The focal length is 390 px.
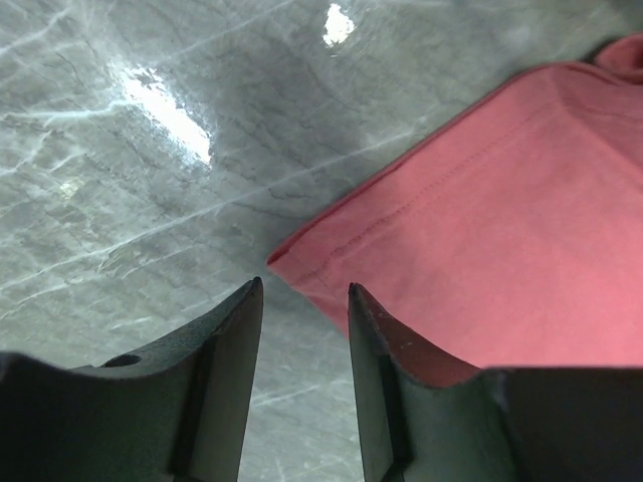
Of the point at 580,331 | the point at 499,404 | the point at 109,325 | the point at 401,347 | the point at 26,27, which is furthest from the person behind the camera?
the point at 580,331

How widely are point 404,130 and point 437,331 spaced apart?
0.327ft

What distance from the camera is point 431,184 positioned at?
15.0cm

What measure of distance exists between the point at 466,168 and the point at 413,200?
2.3 centimetres

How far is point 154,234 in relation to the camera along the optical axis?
0.494 ft

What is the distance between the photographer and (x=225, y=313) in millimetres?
107

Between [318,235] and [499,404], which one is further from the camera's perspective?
[318,235]

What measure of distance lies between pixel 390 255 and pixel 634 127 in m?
0.10

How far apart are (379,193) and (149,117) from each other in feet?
0.28

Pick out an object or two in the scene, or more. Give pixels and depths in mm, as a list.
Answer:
- shirt [482, 222]: 161 mm

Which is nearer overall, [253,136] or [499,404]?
[499,404]

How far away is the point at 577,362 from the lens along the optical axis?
0.684 ft

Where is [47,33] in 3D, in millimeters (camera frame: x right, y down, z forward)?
(-82, -63, 116)

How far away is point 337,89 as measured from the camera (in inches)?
5.18

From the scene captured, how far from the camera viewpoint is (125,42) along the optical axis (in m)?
0.12

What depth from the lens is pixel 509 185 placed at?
15.4 centimetres

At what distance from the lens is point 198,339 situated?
0.09 meters

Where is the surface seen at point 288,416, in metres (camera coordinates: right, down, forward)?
(-0.016, 0.091, 0.207)
